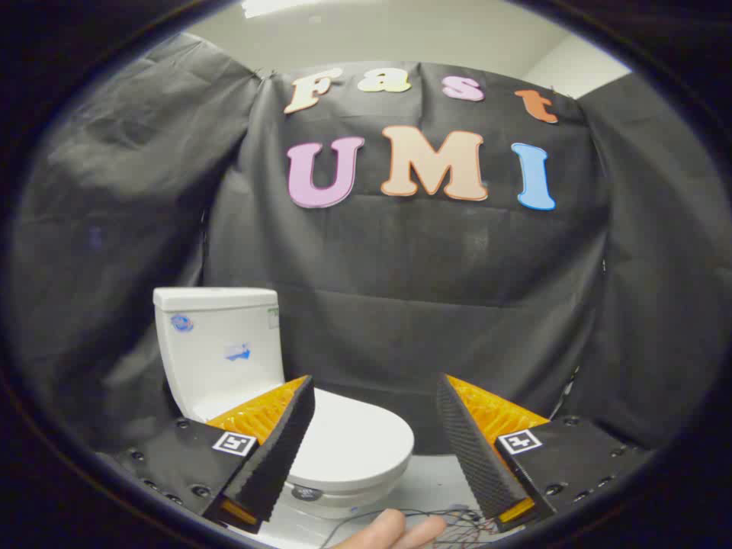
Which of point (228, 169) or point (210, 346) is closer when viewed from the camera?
point (210, 346)

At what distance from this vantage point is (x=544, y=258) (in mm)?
710

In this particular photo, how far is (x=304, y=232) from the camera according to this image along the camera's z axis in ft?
2.793

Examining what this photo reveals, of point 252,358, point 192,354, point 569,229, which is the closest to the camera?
point 192,354

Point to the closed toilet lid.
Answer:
(353, 435)

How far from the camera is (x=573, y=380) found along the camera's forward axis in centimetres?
66.7

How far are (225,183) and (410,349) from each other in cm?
104.4

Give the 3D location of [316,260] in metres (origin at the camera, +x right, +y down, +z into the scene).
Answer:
(-0.169, -0.056, 0.844)

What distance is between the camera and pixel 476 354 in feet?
2.470

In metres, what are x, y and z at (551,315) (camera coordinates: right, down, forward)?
(0.668, 0.163, 0.712)

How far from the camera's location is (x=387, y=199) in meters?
0.786

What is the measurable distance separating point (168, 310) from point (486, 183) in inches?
38.30

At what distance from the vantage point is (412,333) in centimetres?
79.2

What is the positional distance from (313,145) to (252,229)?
0.432 metres

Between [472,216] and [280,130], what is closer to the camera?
[472,216]

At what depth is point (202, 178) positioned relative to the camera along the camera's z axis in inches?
29.84

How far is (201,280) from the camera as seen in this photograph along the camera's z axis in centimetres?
81.3

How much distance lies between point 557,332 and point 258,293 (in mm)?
1003
